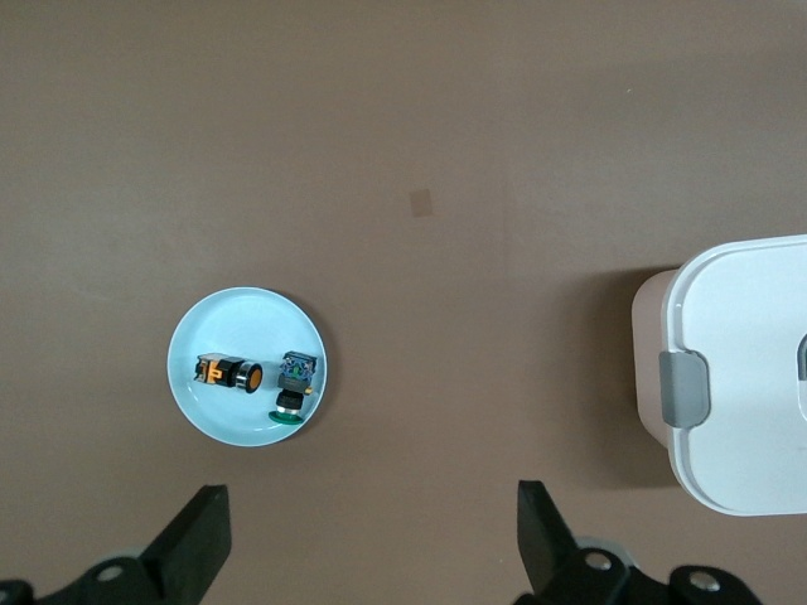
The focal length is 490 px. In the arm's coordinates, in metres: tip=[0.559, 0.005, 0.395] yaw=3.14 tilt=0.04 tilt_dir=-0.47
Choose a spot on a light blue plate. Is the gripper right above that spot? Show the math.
Light blue plate: pixel (256, 324)
Where the gripper would land: (412, 336)
Gap right in the picture ≈ -0.181 m
Gap up in the picture ≈ 0.018 m
Picture right, in the arm's axes = (cos(yaw), sin(yaw)) = (cos(3.14), sin(3.14)) = (-1.000, 0.002)
Picture up, in the arm's axes = (-sin(yaw), cos(yaw)) = (-0.002, -1.000)
Move = gap right * picture right + gap up * picture up = -0.181 * (-1.000, 0.002) + 0.018 * (-0.002, -1.000) = (0.181, -0.018) m
Goal = tip + move = (0.559, 0.005) + (0.181, -0.018) = (0.740, -0.013) m
Distance to move = sqrt(0.181^2 + (-0.018)^2) = 0.182 m
Lined up (within 0.02 m)? 0.182 >= 0.02, so no
